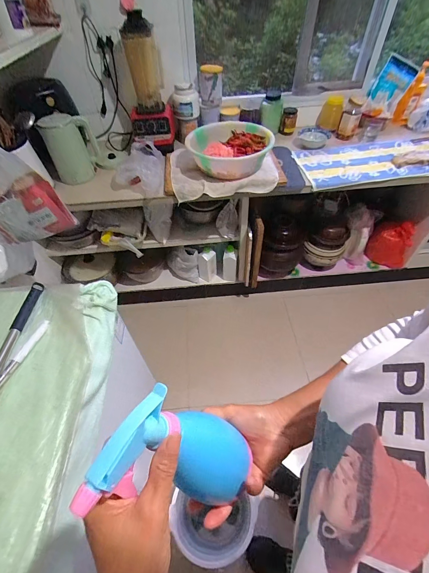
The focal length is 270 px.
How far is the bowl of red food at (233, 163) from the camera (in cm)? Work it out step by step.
Edge pixels: (184, 145), (274, 145)
Actual size ~ 37.9 cm
Size in pixels = 274 - 184 = 90 px
Depth = focal length * actual size / size in pixels = 270 * 37.9 / 90 = 113.7 cm
